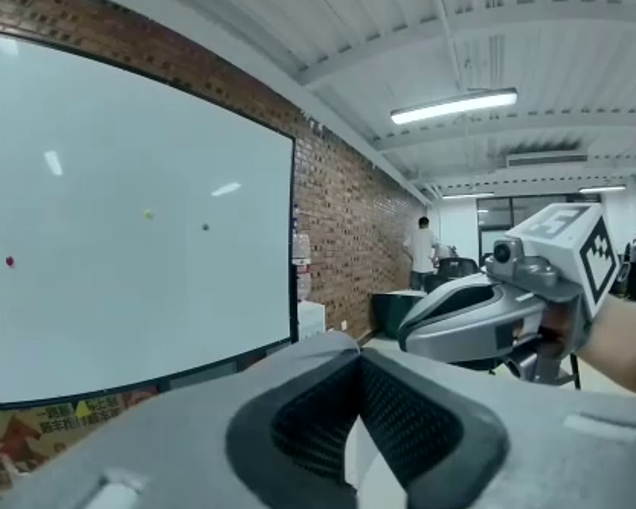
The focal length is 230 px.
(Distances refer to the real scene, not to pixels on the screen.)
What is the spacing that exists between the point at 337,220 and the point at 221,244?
68.42 inches

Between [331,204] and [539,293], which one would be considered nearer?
[539,293]

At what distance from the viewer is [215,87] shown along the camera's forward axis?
4.058 feet

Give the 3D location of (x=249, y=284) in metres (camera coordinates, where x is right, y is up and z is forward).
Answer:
(-0.250, -0.108, 0.840)

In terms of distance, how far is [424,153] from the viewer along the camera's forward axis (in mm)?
3472

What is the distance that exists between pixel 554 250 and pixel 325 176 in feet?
7.322

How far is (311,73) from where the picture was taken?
183.0 centimetres

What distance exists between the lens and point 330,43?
1.530 m

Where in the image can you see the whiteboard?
(102, 235)

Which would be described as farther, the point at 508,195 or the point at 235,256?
the point at 508,195

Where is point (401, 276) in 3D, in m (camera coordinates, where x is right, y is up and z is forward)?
(1.510, -0.415, 3.979)

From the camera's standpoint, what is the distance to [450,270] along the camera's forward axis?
5.058 feet

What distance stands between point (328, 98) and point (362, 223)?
155.4 cm

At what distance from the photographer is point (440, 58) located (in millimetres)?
1488

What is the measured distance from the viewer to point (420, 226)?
3.664 m

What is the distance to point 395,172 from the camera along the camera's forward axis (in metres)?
3.779

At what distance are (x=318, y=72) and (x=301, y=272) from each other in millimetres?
1816

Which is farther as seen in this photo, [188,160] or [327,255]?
[327,255]
